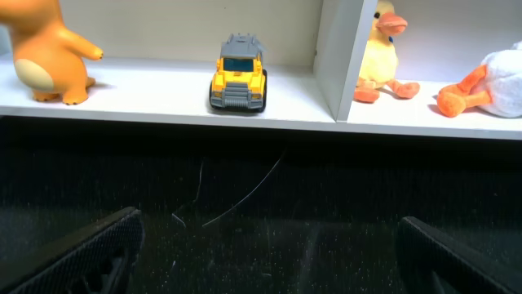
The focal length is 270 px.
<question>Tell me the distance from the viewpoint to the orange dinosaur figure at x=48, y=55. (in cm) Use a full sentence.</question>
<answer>From the lens, the orange dinosaur figure at x=48, y=55 is about 27.1 cm away.</answer>
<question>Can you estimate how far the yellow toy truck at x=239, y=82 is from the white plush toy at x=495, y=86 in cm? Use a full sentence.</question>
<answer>The segment joining the white plush toy at x=495, y=86 and the yellow toy truck at x=239, y=82 has a length of 29.3 cm.</answer>
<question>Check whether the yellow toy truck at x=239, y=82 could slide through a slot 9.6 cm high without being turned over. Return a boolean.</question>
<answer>true</answer>
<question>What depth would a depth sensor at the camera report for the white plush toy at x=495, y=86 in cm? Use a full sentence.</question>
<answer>Relative to the camera, the white plush toy at x=495, y=86 sits at a depth of 30.0 cm.</answer>
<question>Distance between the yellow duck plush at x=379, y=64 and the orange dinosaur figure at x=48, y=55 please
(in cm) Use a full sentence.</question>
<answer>The segment joining the yellow duck plush at x=379, y=64 and the orange dinosaur figure at x=48, y=55 has a length of 38.0 cm.</answer>
